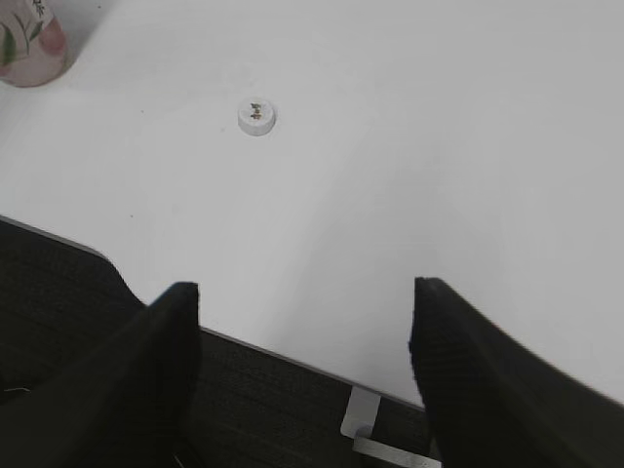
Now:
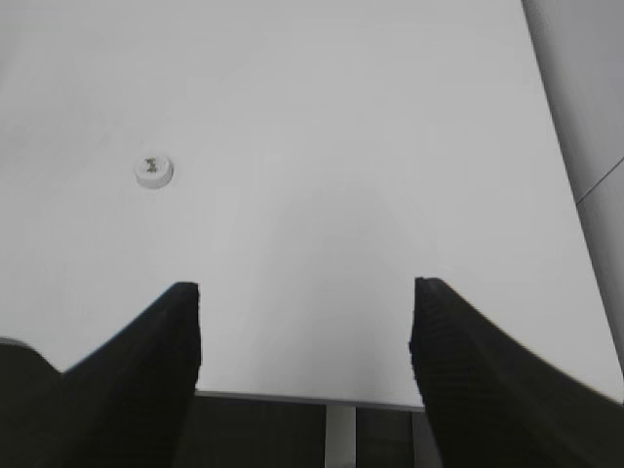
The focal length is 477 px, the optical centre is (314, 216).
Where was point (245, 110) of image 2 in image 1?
[360, 71]
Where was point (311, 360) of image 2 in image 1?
[371, 348]
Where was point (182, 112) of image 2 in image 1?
[297, 60]
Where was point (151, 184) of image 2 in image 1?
[251, 131]
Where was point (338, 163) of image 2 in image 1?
[446, 149]
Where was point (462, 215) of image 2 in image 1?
[568, 238]
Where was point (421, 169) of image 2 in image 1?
[535, 176]
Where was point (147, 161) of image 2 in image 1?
[253, 106]
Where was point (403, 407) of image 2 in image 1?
hidden
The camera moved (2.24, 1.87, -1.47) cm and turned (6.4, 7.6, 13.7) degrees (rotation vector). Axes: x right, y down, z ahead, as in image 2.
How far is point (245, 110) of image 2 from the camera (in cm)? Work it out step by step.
In image 1: (360, 71)
Lens distortion: small
With the camera's turn undone = (360, 71) rotated by (-6.4, -7.6, -13.7) degrees = (268, 128)
Disparity in x = 268 - 245 = 23 px
Pixels from centre = 268 - 314 = -46 px
Depth = (focal length * move right - pixels from centre * move ahead) / disparity = (477 * 2.24 - (-46) * (-1.47)) / 23 = (1068.48 - 67.62) / 23 = 1000.86 / 23 = 43.5 cm
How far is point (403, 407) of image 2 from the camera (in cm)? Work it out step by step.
In image 1: hidden, so can't triangulate
Estimated depth: about 32.5 cm
